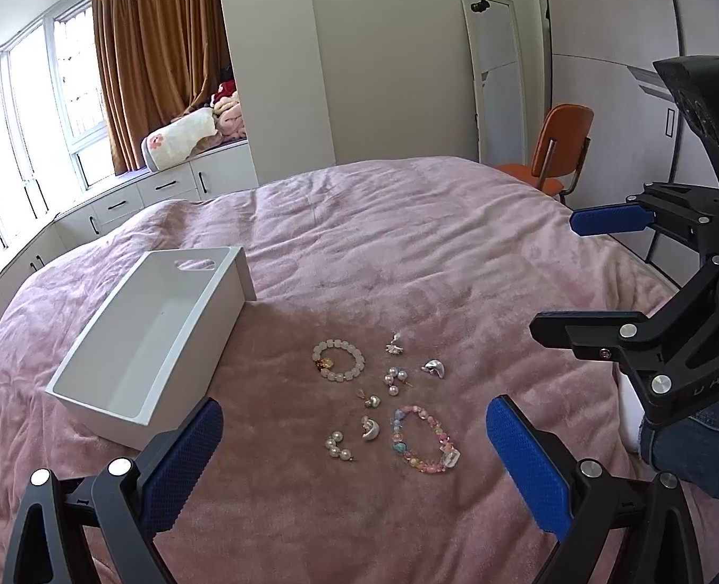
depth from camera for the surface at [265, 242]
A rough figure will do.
Roughly 66 cm.
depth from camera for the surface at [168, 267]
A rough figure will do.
Roughly 47 cm.
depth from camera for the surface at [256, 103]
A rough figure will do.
Roughly 121 cm.
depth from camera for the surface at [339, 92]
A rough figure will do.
Roughly 133 cm.
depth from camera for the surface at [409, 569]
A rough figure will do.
Roughly 21 cm.
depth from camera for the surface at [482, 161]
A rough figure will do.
Roughly 168 cm.
